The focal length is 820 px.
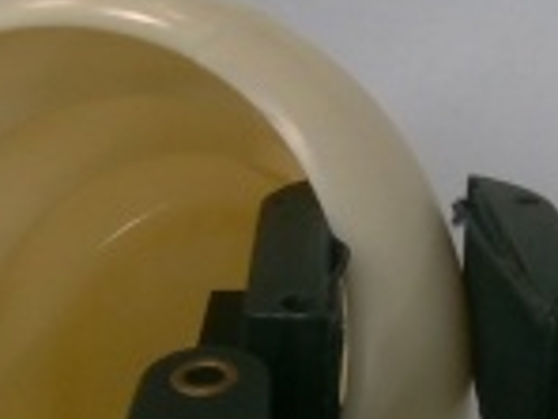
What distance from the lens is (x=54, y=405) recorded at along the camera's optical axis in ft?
0.60

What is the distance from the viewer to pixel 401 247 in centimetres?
9.2

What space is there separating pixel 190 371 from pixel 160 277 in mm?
113

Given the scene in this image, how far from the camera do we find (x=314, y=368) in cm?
7.6

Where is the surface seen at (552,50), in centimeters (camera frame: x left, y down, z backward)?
(-6.9, -4.0, -20.3)

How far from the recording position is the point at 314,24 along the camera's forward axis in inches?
8.94

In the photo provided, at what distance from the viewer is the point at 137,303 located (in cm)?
18.5

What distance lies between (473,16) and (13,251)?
0.13 meters

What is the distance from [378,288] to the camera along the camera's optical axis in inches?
3.54

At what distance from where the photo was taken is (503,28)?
20.9 cm

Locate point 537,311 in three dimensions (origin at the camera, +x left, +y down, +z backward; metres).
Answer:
(-0.024, 0.009, -0.075)

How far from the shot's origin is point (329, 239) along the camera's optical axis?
3.54 inches

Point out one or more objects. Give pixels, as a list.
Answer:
- cream-coloured cup (62, 167)
